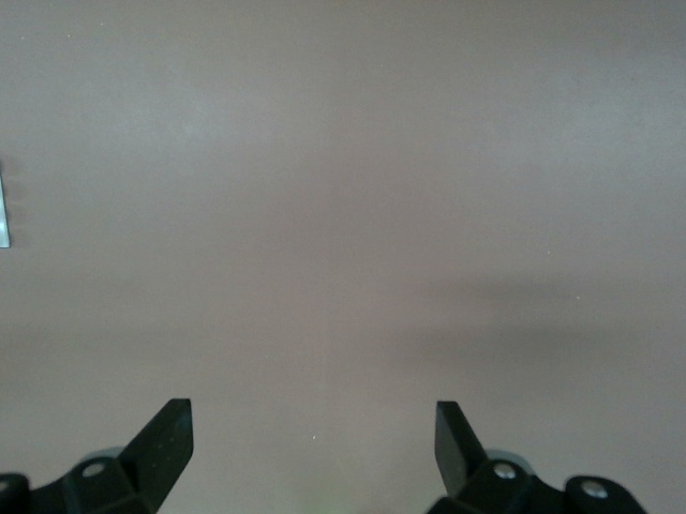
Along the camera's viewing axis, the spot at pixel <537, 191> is 54.3 centimeters out.
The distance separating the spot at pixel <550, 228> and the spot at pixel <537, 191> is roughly 5.4 centimeters.
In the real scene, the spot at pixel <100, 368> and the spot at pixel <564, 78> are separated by 73.7 centimeters, point to point.
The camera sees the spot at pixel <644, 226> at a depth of 55.1 centimeters.
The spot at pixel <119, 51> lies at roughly 51.3 centimeters from the camera.
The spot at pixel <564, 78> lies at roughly 51.9 centimeters from the camera.
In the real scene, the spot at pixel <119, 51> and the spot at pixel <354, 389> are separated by 53.9 centimeters, point to point.
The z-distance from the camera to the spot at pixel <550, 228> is 55.2 centimeters.
